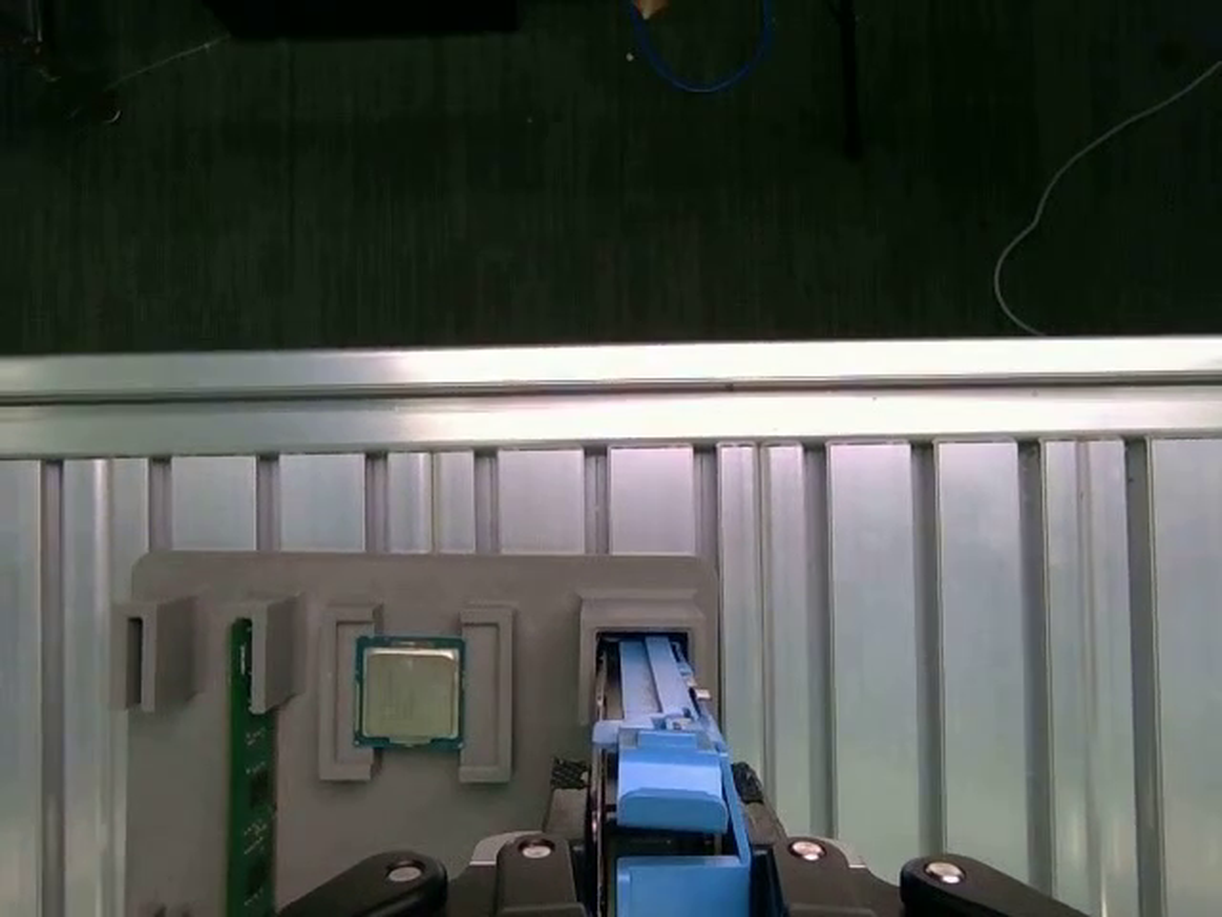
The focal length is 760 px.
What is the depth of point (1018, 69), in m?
1.118
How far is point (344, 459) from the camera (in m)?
0.273
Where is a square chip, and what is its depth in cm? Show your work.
Position in the image: (409, 677)
Opposite edges: (409, 639), (409, 746)
Size in the image = 746 - 639 = 107 px
Actual size ≈ 3.6 cm
Depth = focal length · actual size / size in the image = 760 · 3.6 / 107 = 25.6 cm
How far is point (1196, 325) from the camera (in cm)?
109.7
